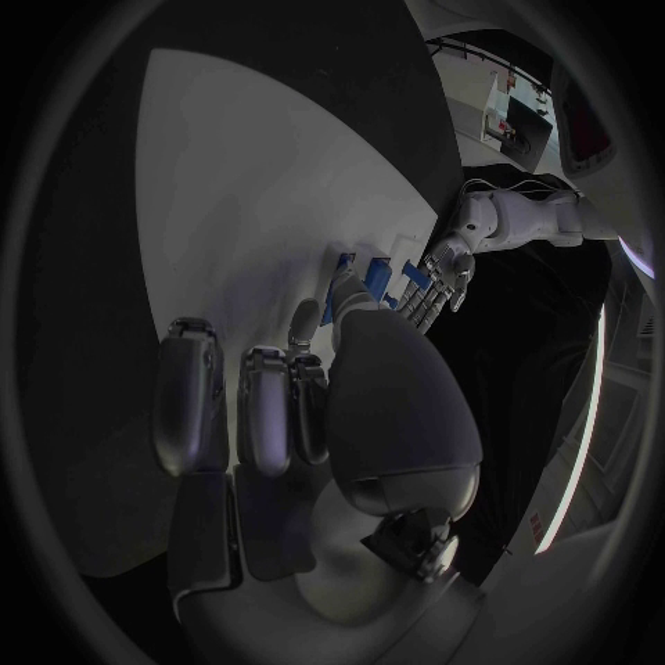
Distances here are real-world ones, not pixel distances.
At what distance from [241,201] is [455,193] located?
0.443 metres

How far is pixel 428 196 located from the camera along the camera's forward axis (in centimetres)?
22.1

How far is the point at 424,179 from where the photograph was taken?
189 millimetres

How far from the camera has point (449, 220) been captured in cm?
35.4

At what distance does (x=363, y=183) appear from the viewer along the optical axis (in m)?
0.124

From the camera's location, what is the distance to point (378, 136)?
10.8 cm

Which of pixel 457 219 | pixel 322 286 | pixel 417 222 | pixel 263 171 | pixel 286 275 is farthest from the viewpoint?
pixel 457 219

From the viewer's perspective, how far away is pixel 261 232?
9.0 cm

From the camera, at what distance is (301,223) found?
0.106 m

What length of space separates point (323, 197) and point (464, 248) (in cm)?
36.0

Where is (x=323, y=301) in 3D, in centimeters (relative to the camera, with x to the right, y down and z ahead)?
(-0.4, -2.1, 16.2)

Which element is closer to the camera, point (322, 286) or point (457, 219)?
point (322, 286)

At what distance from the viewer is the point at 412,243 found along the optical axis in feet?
0.826

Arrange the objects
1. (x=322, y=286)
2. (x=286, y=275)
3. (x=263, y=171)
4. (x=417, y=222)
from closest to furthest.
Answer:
(x=263, y=171) → (x=286, y=275) → (x=322, y=286) → (x=417, y=222)

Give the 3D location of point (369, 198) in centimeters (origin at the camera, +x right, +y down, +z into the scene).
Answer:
(3.4, -8.8, 13.7)

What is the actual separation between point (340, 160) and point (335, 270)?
0.067m

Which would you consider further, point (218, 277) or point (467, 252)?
point (467, 252)

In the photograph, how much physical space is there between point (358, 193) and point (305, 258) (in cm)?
5.8

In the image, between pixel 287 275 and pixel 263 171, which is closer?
pixel 263 171

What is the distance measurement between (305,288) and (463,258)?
334 mm

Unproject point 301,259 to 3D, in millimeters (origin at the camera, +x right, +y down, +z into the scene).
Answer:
(-18, -39, 120)

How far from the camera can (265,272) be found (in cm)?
10.5

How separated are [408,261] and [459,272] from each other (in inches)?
5.28
